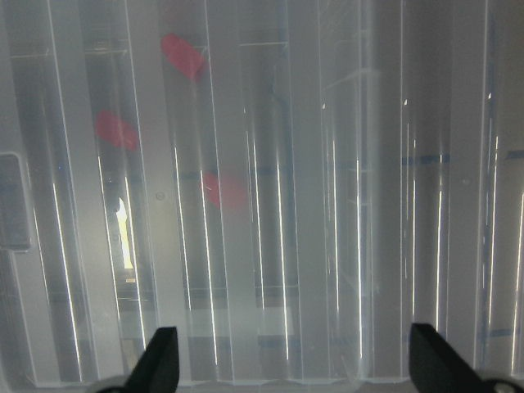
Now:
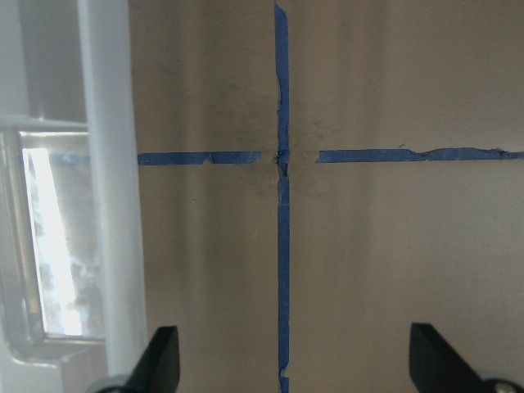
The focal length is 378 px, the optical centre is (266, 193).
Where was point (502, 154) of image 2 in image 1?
out of view
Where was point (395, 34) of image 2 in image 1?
out of view
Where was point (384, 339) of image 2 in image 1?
out of view
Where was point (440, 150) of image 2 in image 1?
out of view
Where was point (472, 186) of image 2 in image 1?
out of view
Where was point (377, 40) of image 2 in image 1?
out of view
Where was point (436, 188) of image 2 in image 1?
out of view
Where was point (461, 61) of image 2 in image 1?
out of view
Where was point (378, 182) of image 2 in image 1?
out of view
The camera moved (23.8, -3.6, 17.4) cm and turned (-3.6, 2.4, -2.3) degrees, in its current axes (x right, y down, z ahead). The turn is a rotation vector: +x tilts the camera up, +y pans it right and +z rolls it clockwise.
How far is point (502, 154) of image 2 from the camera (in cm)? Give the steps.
In image 1: out of view, so can't triangulate
Depth by eye ~ 30.7 cm
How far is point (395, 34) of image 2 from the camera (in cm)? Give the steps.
In image 1: out of view, so can't triangulate
Depth by eye ~ 28.7 cm
